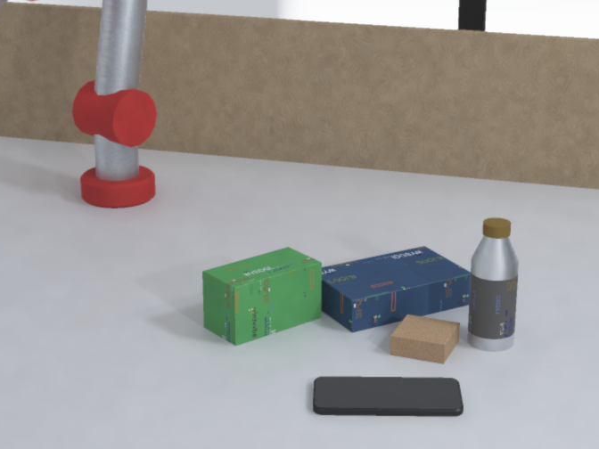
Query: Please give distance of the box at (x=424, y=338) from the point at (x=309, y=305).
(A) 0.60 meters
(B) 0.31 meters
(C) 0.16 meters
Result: C
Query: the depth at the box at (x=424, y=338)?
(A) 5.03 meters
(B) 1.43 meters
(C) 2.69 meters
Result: B
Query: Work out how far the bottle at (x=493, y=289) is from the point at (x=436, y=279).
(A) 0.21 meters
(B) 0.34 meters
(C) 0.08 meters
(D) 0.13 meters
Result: D
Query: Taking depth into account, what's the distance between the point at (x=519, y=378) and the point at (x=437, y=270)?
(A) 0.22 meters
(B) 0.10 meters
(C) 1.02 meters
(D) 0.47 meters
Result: A
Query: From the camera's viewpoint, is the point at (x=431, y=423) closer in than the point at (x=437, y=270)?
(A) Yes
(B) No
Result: A
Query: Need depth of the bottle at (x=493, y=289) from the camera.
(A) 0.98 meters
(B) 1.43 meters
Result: B
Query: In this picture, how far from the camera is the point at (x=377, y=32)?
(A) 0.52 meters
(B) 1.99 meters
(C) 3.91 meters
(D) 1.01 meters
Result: B
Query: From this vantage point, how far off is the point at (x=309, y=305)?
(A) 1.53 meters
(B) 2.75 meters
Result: A
